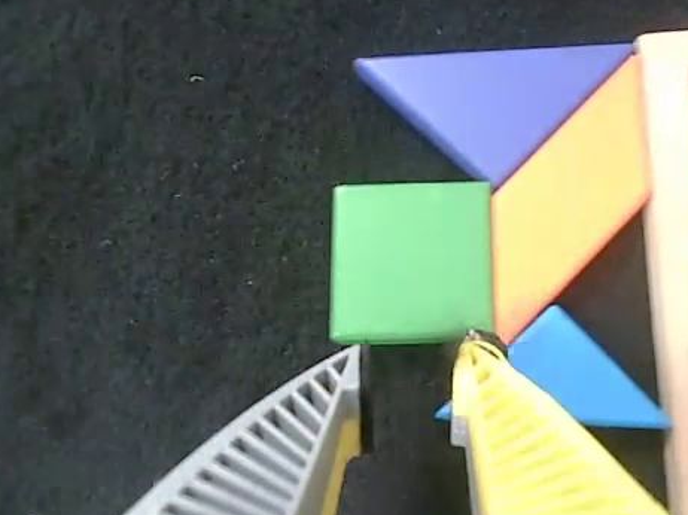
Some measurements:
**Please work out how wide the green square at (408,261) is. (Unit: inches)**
1.4 in

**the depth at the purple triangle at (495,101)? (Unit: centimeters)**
Somewhere near 15.5 cm.

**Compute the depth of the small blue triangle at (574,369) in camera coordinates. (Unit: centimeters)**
It's 14.2 cm away.

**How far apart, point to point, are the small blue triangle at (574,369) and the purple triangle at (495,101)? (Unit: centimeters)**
Just about 6.3 cm.

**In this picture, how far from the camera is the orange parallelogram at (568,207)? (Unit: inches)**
About 5.8 in.

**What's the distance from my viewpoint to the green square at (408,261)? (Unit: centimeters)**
It's 14.6 cm away.

